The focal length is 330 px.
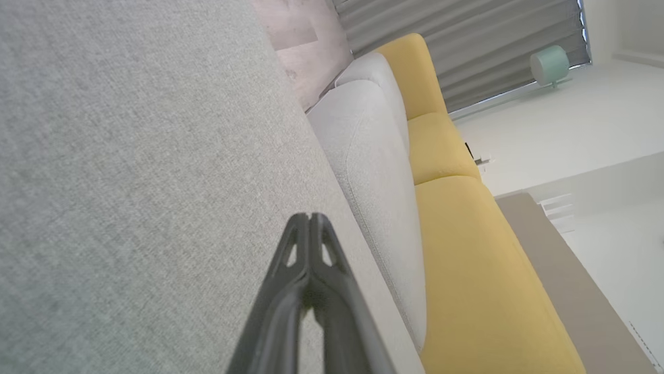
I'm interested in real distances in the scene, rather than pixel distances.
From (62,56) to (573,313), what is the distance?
4.800 feet

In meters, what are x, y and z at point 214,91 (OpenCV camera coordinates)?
(-0.075, -0.061, 0.208)

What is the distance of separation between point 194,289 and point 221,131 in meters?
0.10

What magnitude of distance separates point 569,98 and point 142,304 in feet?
11.02

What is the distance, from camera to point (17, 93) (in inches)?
4.00

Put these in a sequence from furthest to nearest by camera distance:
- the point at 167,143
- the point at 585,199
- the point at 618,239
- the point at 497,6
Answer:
the point at 497,6, the point at 585,199, the point at 618,239, the point at 167,143

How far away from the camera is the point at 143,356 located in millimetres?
115

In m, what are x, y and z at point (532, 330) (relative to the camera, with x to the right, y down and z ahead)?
(0.494, 0.355, 0.829)

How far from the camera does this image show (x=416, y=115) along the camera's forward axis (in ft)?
9.19

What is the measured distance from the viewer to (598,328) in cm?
106.7

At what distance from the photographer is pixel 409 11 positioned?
3277mm

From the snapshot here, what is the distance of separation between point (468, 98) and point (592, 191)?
1.97 meters

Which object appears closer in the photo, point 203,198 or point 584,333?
point 203,198

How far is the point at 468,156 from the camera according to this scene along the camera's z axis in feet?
6.35

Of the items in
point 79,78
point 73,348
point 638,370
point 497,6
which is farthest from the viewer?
point 497,6

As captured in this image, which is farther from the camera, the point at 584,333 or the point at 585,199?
the point at 585,199

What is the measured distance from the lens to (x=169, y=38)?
0.602 ft

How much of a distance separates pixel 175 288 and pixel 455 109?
384.4 centimetres

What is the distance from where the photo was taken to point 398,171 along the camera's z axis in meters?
1.02

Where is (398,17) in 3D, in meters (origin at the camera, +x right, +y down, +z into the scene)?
(0.643, -1.661, 3.313)

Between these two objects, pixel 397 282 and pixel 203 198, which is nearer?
pixel 203 198

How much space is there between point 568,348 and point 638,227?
133.0 cm

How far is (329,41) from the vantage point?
8.277 feet
